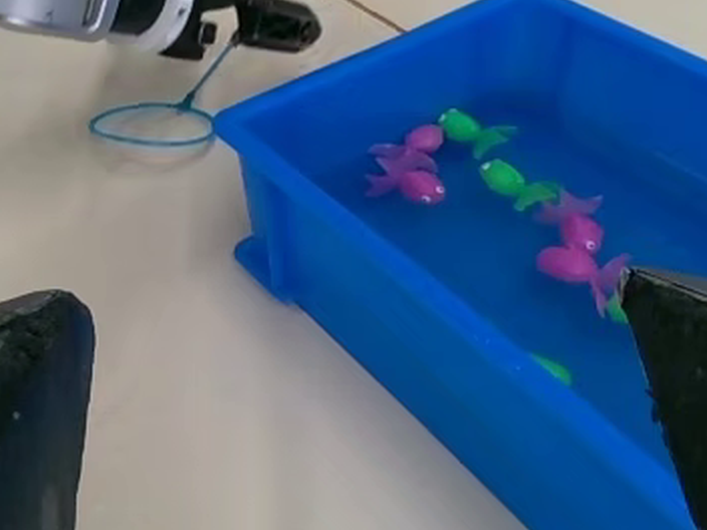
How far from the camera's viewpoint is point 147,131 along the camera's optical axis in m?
0.45

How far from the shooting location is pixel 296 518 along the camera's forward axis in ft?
0.91

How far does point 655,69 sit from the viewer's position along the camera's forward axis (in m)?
0.37

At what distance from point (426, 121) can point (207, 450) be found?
7.54 inches

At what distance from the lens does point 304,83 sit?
32.8cm

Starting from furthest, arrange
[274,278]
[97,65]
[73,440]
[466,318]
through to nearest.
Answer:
[97,65] → [274,278] → [466,318] → [73,440]

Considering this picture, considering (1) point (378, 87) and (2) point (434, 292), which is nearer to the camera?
(2) point (434, 292)

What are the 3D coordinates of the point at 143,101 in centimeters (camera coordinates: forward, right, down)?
(47.0, -12.8, -9.9)

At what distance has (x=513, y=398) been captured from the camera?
23.7 cm

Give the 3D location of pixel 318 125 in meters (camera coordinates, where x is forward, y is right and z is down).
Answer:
(0.341, -0.016, -0.060)

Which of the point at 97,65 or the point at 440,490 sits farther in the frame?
the point at 97,65

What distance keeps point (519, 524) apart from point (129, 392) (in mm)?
159

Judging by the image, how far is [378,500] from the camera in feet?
0.92

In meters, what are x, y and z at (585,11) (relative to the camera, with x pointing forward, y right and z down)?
(0.393, 0.113, -0.125)

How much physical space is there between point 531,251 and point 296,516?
152 millimetres

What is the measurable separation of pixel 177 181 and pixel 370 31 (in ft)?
0.62

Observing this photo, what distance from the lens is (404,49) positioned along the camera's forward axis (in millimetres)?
357

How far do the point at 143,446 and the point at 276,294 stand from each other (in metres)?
0.09

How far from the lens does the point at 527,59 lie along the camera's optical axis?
41.2cm

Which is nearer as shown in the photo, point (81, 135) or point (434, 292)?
point (434, 292)

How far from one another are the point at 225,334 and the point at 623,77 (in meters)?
0.23

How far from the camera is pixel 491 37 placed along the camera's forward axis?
0.39 metres

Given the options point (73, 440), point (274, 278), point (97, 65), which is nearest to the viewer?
point (73, 440)
